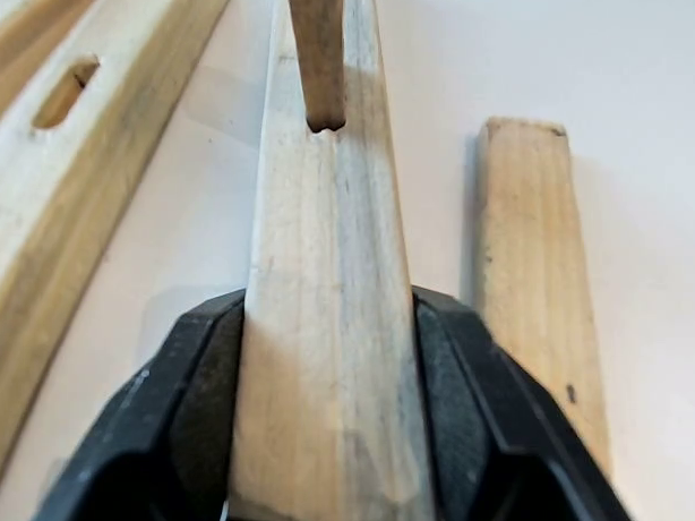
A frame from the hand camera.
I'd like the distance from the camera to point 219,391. Measured from the camera, point 219,391 is 6.7 centimeters away.
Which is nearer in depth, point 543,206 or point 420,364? Comparing point 543,206 with point 420,364, the nearer to the camera is point 420,364.
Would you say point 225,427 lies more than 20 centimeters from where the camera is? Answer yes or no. no
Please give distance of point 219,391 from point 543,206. Measured in 3D, the distance from point 219,391 to point 543,206 is 10.3 centimeters.
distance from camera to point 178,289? Point 178,289 is at a depth of 10.3 centimeters.
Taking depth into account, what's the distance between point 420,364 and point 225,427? The straight-line distance between point 420,364 and point 225,427 is 4.3 centimeters.
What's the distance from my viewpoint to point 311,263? The distance between the lens and point 311,263 is 8.6 centimeters.
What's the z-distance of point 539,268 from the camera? The camera depth at point 539,268 is 9.6 centimeters.
